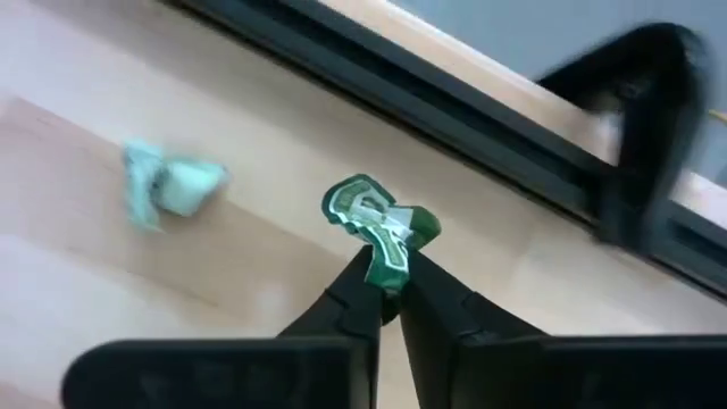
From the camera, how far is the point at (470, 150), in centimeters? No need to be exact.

13

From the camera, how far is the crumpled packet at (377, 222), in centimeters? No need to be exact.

10

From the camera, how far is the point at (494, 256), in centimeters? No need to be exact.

14

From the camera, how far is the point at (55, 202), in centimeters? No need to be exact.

13

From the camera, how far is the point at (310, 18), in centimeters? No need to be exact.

12

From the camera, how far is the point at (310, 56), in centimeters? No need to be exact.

13

